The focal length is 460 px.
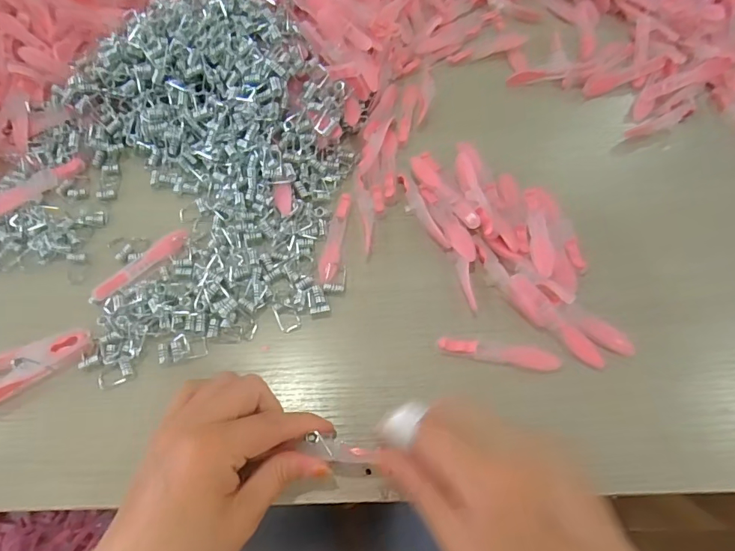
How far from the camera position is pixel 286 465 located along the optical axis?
0.25m

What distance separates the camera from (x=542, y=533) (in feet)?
0.65

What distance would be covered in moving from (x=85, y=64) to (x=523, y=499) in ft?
1.51

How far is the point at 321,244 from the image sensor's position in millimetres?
346

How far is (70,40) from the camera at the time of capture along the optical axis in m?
0.40

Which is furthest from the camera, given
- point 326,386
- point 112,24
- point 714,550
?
point 714,550

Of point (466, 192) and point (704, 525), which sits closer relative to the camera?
point (466, 192)

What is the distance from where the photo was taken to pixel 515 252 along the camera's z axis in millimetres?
343

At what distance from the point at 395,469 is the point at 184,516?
0.340ft

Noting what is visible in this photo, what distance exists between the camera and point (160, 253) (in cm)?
33.0

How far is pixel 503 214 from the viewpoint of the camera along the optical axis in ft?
1.19

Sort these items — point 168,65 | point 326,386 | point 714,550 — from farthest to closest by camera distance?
1. point 714,550
2. point 168,65
3. point 326,386

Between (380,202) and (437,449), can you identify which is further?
(380,202)

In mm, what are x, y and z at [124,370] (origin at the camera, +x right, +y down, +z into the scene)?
(-160, 63, 292)

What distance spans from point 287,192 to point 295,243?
44mm

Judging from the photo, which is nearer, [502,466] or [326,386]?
[502,466]

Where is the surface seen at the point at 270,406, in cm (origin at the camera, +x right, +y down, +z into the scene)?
(-5.6, 7.5, 26.0)

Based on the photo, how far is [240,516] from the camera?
0.743 ft

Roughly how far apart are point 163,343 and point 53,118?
0.768 feet

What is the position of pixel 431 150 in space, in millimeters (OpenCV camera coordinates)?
(54, -105, 393)

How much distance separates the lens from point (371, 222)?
351 mm

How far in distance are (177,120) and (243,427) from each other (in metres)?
0.26

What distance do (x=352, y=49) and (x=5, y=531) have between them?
2.679 feet
